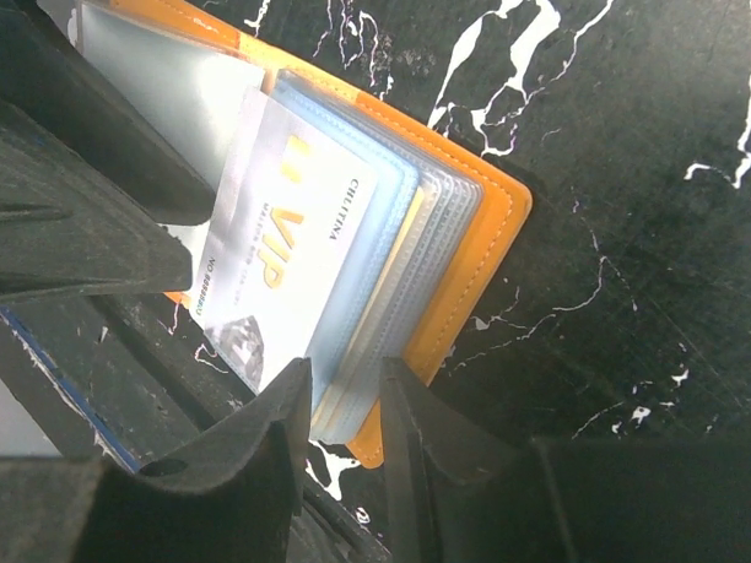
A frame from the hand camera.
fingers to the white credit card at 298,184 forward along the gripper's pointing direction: 0.04 m
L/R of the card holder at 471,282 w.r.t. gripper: right
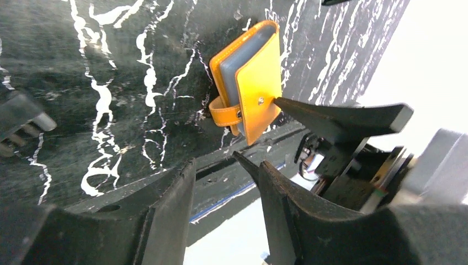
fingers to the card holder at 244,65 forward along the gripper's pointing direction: 0.08 m
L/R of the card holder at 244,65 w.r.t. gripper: right
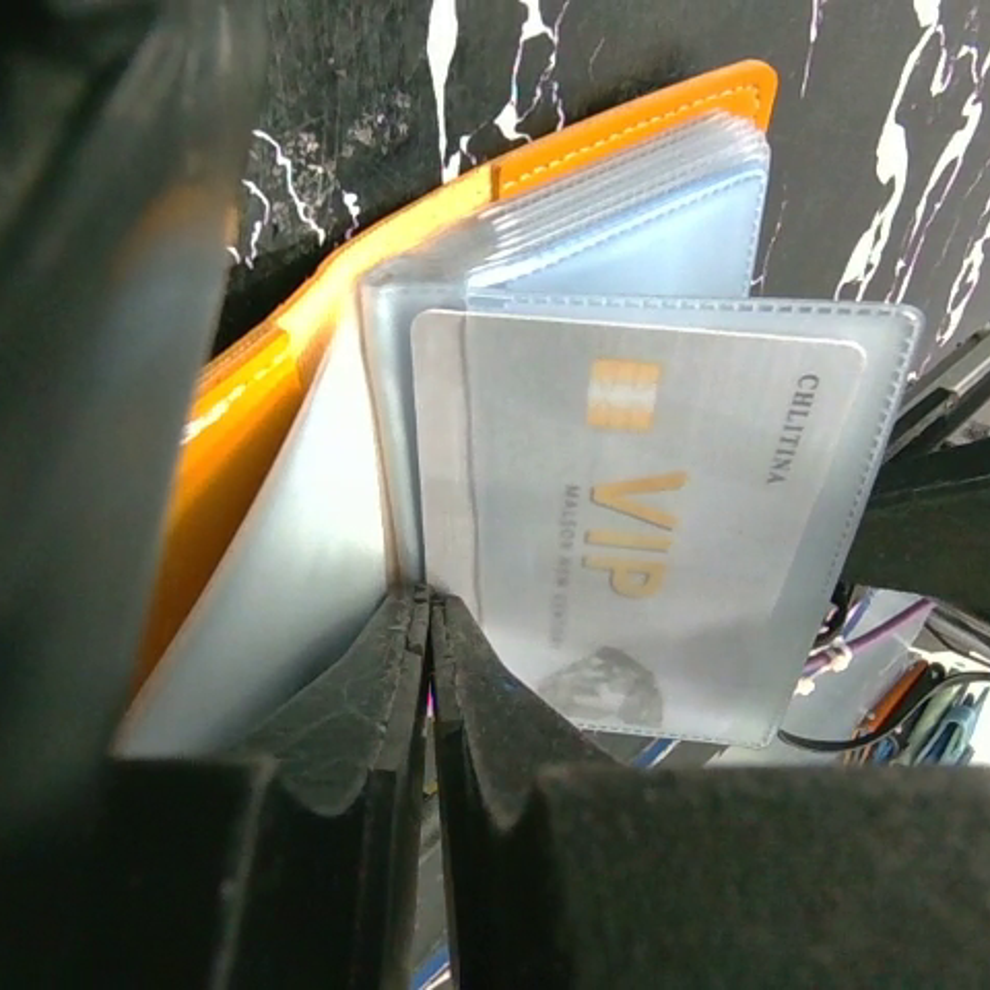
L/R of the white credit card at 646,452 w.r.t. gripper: right
